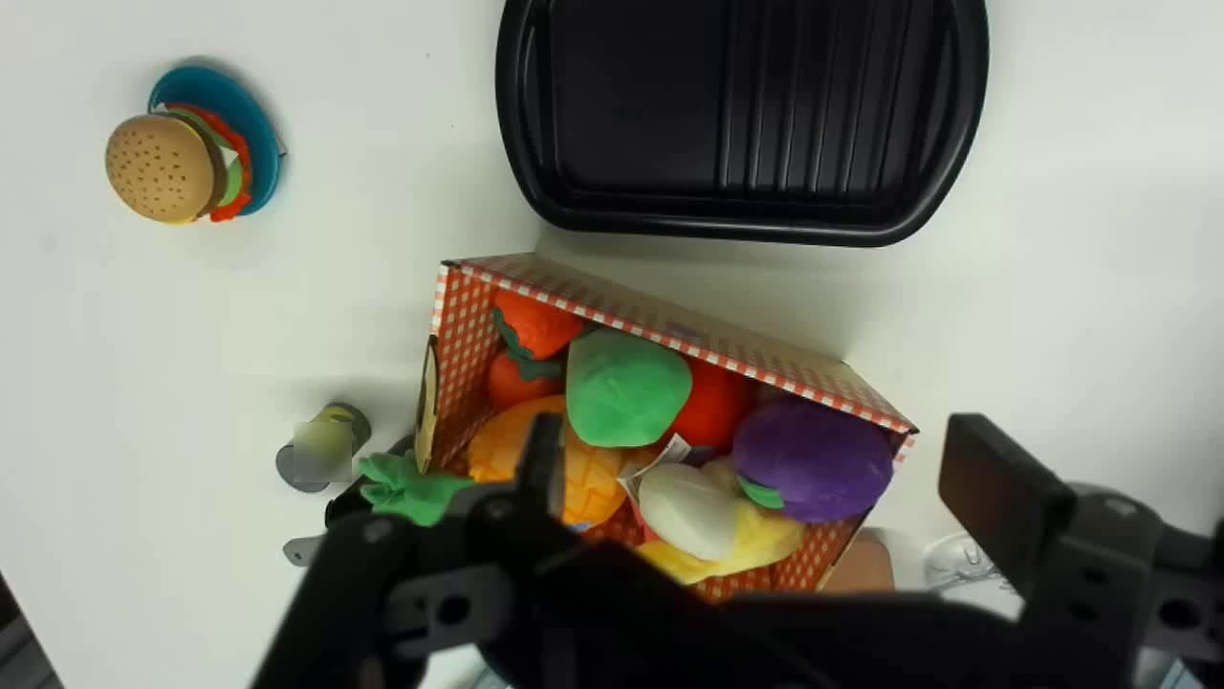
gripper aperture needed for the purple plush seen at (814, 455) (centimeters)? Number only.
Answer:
8
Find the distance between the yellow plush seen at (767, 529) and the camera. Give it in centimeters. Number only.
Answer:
40
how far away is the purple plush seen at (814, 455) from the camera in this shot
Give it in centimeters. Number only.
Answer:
36
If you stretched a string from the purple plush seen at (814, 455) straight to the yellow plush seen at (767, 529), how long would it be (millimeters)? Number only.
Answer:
61
